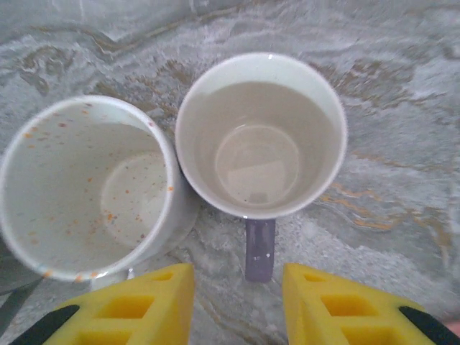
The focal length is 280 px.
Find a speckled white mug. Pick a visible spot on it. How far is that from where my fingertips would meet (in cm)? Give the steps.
Where the fingertips would meet: pixel (237, 279), depth ≈ 9.3 cm
Speckled white mug: pixel (79, 190), depth ≈ 19.2 cm
Ahead = object depth − fingertip depth = 19.2 − 9.3 = 9.9 cm
Right of the fingertips ≈ -10.7 cm
Down from the fingertips ≈ -2.3 cm
Straight-line distance = √(ahead² + right² + down²) = √(9.9² + (-10.7)² + (-2.3)²) = 14.8 cm
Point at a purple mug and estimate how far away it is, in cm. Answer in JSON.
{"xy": [261, 136], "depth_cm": 23.0}
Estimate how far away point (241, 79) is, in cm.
15.7
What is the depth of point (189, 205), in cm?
16.5
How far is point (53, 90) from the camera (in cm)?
25.2
